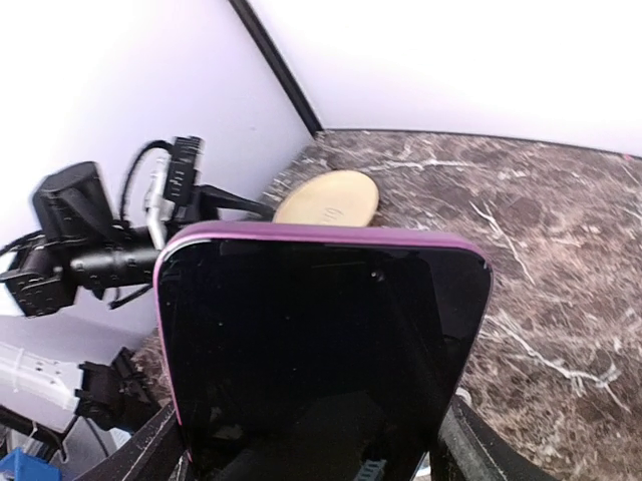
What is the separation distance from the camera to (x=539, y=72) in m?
0.419

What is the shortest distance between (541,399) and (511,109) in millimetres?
473

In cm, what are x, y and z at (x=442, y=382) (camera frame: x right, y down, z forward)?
(3.4, 3.6, 8.0)

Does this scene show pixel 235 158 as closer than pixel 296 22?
No

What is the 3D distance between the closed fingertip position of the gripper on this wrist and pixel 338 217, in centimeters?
51.3

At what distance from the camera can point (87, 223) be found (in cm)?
25.4

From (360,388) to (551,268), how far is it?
0.401 meters

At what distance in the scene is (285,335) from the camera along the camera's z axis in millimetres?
71

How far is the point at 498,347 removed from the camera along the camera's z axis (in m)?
0.336

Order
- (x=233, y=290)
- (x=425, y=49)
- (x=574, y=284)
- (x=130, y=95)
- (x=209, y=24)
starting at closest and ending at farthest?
(x=233, y=290) → (x=574, y=284) → (x=425, y=49) → (x=130, y=95) → (x=209, y=24)

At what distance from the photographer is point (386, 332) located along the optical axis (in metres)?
0.073

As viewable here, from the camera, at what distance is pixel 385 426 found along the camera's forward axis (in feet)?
0.274

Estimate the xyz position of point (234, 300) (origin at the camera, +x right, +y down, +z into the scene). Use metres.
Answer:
(-0.016, 0.012, 0.067)

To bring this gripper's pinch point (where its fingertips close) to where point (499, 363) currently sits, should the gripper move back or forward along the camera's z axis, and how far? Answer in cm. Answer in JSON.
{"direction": "forward", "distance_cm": 23.1}

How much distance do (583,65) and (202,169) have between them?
29.47 inches

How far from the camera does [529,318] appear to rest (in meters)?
0.337

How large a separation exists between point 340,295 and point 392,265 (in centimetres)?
1.2

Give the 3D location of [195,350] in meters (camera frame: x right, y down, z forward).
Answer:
(-0.026, 0.024, 0.071)

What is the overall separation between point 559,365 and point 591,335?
0.053 m

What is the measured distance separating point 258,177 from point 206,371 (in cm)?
77.6

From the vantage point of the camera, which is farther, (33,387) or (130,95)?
(130,95)

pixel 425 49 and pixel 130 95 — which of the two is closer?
pixel 425 49

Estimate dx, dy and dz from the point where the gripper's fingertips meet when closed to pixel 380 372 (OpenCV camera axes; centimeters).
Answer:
(1.6, -2.1, -1.7)

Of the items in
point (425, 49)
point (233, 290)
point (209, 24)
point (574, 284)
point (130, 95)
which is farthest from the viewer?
point (209, 24)

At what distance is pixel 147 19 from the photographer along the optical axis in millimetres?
547

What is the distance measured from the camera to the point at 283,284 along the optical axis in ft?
0.219

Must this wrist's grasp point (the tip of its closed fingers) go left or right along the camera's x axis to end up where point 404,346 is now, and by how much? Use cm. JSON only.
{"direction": "right", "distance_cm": 2.1}
